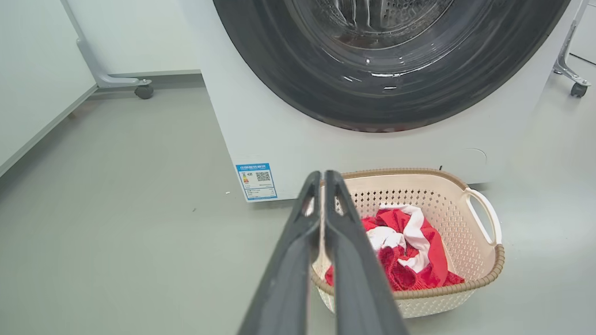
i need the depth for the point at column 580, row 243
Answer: 54.7 cm
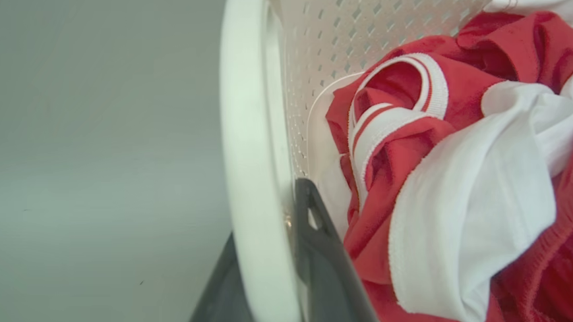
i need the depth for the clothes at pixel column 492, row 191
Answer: 12.4 cm
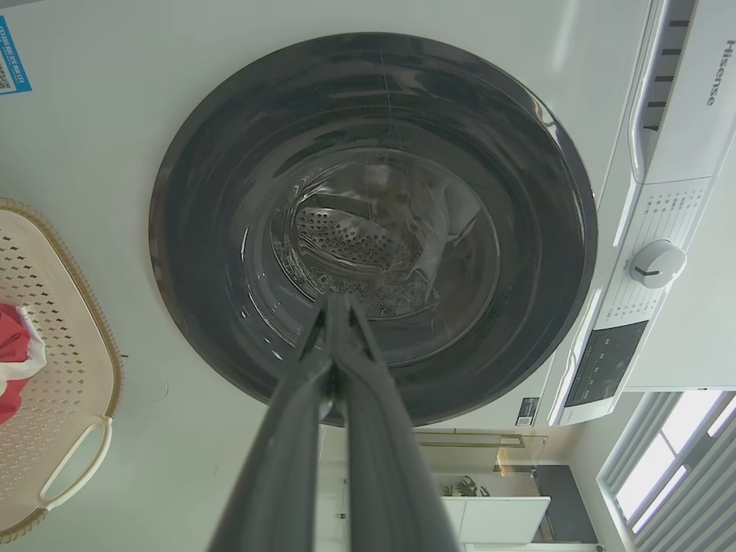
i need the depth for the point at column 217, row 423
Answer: 60.3 cm
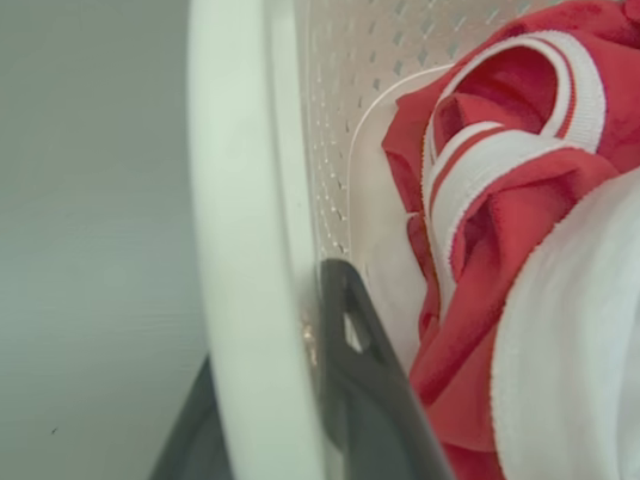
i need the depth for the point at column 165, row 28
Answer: 38.5 cm
